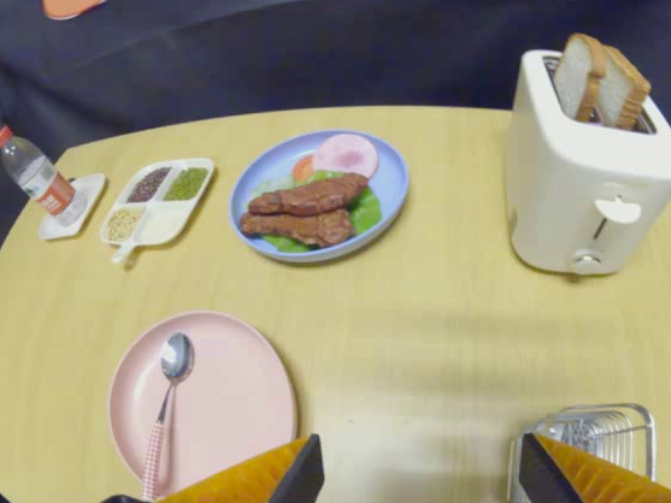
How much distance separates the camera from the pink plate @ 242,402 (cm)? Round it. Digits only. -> 32
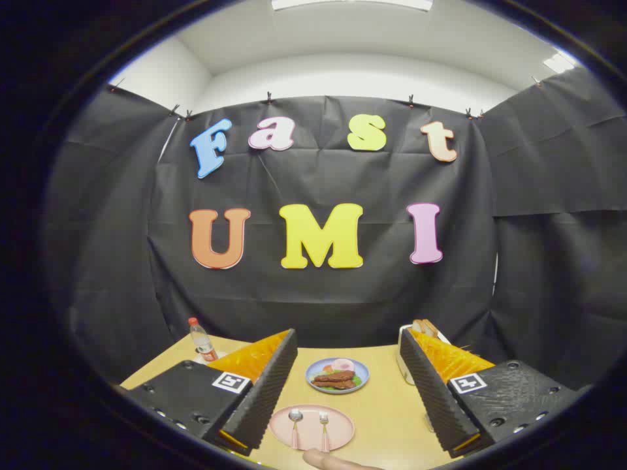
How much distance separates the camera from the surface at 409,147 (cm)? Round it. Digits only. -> 87
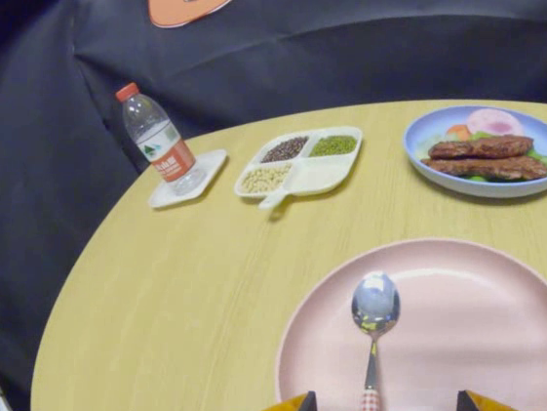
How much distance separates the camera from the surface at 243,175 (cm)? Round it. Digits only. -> 44
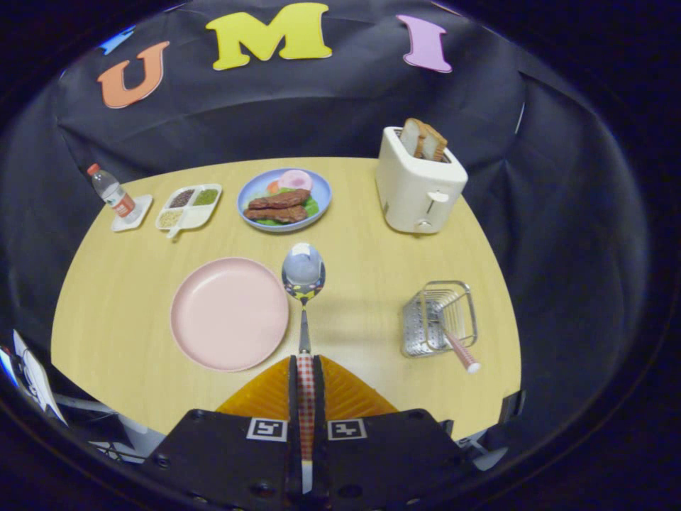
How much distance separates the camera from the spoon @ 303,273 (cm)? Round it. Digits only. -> 17
